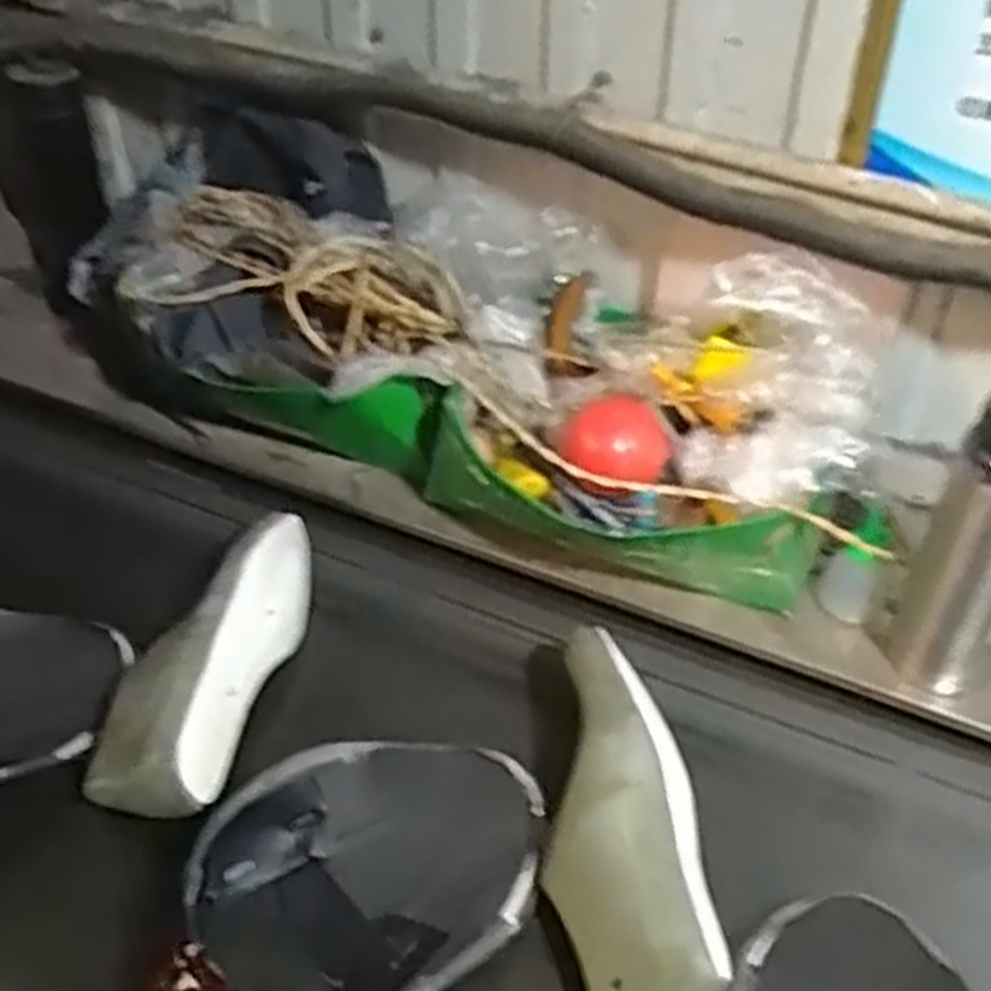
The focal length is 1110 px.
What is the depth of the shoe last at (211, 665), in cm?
77.8
